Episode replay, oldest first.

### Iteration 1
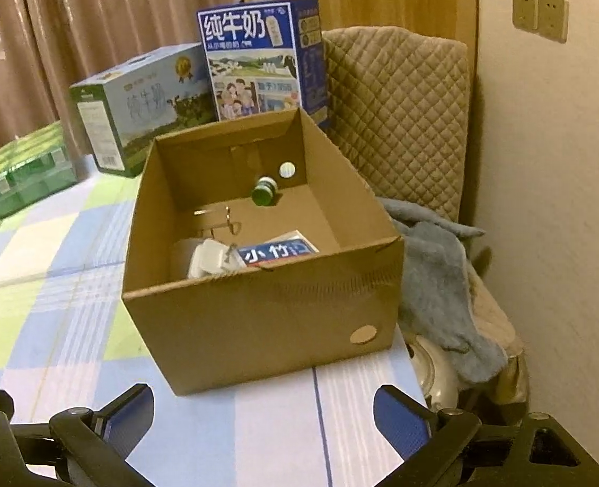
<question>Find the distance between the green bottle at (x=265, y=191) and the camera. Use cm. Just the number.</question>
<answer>56.4</answer>
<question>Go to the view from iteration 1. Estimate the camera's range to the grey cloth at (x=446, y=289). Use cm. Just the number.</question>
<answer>79.0</answer>

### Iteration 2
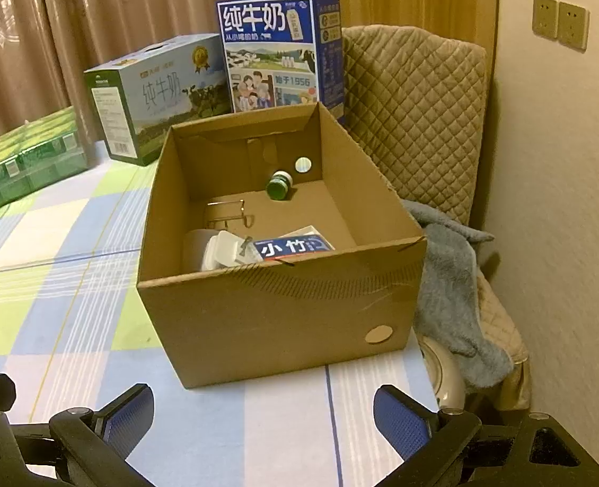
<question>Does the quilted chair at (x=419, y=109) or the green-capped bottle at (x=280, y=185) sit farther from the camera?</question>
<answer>quilted chair</answer>
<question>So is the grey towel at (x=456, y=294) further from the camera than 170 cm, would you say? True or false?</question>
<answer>False</answer>
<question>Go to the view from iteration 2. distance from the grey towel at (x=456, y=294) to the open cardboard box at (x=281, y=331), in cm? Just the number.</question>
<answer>58.8</answer>
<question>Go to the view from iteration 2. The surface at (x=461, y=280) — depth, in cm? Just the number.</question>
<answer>78.3</answer>
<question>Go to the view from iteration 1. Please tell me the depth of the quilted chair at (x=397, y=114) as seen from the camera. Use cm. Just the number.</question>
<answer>84.7</answer>
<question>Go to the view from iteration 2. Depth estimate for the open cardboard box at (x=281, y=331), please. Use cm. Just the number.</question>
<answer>30.5</answer>
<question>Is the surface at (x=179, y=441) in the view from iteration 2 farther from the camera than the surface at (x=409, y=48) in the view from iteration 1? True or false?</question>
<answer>False</answer>
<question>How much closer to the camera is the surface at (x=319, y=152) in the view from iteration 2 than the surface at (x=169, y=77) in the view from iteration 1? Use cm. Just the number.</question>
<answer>13.7</answer>
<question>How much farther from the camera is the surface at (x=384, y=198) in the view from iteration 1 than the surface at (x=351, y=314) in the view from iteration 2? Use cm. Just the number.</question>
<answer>64.6</answer>
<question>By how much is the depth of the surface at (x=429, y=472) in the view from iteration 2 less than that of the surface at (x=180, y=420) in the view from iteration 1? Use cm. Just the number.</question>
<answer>25.1</answer>
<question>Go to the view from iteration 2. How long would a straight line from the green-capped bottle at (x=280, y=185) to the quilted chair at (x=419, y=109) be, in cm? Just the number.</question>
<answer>46.1</answer>
